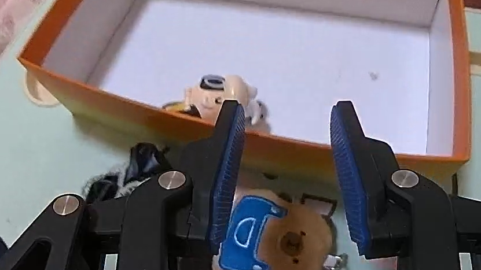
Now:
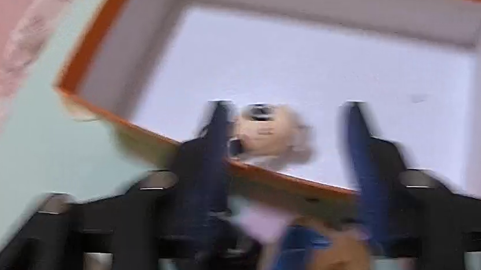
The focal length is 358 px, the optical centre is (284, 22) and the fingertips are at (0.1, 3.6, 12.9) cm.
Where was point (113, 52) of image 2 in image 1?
[77, 32]
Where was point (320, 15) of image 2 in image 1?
[279, 1]
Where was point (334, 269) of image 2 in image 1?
[289, 239]
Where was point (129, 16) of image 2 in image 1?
[94, 0]
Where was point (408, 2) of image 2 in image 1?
out of view
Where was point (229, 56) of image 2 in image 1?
[189, 41]
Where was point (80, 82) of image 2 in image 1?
[43, 57]
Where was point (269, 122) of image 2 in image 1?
[224, 90]
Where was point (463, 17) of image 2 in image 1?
out of view
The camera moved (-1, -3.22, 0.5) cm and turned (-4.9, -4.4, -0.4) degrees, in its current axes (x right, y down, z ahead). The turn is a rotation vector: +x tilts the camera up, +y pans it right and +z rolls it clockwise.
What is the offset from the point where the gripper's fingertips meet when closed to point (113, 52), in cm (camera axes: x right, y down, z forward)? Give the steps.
Same point in image 1: (77, 32)
Lens distortion: significant, but it mostly cancels in the depth
Without the rotation = (77, 32) rotated by (4.9, 4.4, 0.4) degrees = (112, 0)
Parallax in y = 0 - 52 = -52 px
Pixels from centre = 0 - 22 = -22 px
Depth = (focal length * move down - pixels from centre * move ahead) / parallax = (358 * (-3.22) - (-22) * 0.5) / (-52) = (-1152.76 - (-11)) / (-52) = -1141.76 / (-52) = 22.0 cm
Right of the camera: about -11.5 cm
Down from the camera: about 2.0 cm
From the fingertips = (right, down, depth) - fingertips = (-11.5, 2.0, 22.0) - (0.1, 3.6, 12.9) = (-11.6, -1.6, 9.1) cm
Is that point where the fingertips would close? no
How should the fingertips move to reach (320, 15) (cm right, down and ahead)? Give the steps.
Same point in image 1: (279, 1)
Lens distortion: small
Without the rotation = (279, 1) rotated by (4.9, 4.4, 0.4) degrees = (307, -30)
Parallax in y = -30 - 15 = -45 px
Pixels from centre = -30 - 22 = -52 px
Depth = (focal length * move down - pixels from centre * move ahead) / parallax = (358 * (-3.22) - (-52) * 0.5) / (-45) = (-1152.76 - (-26)) / (-45) = -1126.76 / (-45) = 25.0 cm
Right of the camera = (x - centre x) * depth / focal length = (320 - 284) * 25.0 / 358 = 2.5 cm
Down from the camera = (y - centre y) * depth / focal length = (15 - 22) * 25.0 / 358 = -0.5 cm
From the fingertips = (right, down, depth) - fingertips = (2.5, -0.5, 25.0) - (0.1, 3.6, 12.9) = (2.4, -4.1, 12.1) cm
Is that point where the fingertips would close? no
